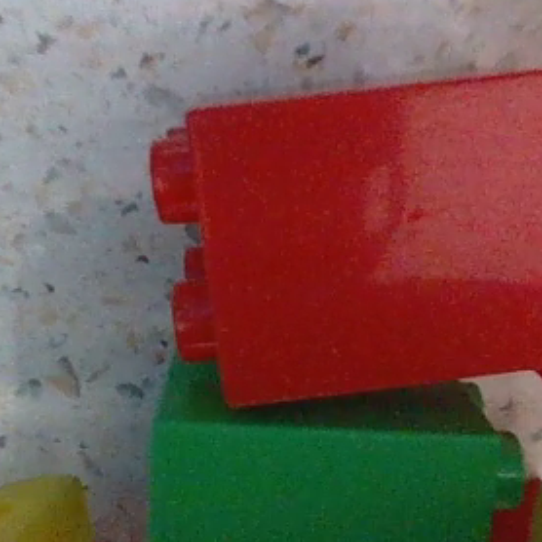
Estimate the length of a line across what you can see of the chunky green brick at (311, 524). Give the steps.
True size ≈ 3.8 cm
Edges: (151, 519), (488, 531)
Size in the image = sqrt((488 - 151)^2 + (531 - 519)^2) = 337 px
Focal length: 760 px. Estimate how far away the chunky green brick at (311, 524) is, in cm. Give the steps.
Depth = focal length * true size / size in the image = 760 * 3.8 / 337 = 8.6 cm
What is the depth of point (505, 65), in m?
0.105
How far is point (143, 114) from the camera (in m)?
0.104
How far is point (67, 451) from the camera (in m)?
0.113
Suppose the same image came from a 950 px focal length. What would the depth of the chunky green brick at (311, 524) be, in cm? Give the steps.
Depth = focal length * true size / size in the image = 950 * 3.8 / 337 = 10.7 cm
